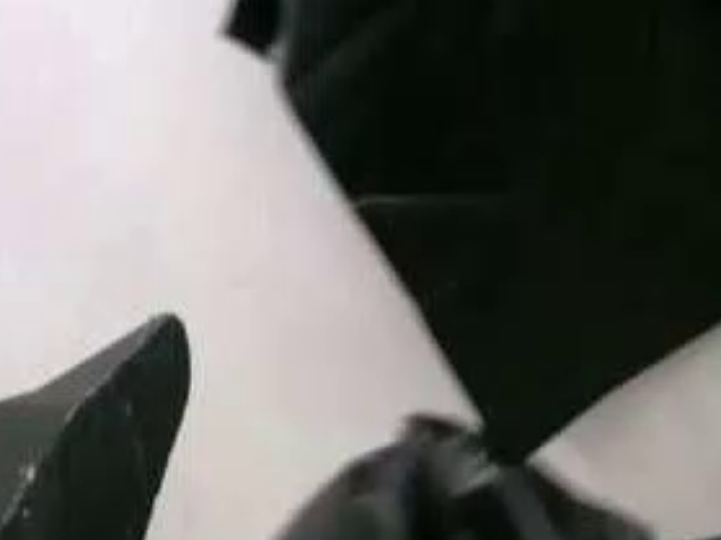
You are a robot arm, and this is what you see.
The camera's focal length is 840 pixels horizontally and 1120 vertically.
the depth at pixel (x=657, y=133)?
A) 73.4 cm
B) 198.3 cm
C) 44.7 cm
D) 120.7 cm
C
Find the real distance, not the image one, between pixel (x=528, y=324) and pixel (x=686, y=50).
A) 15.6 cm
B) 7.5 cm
A
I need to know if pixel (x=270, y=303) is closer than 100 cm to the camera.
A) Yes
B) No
A
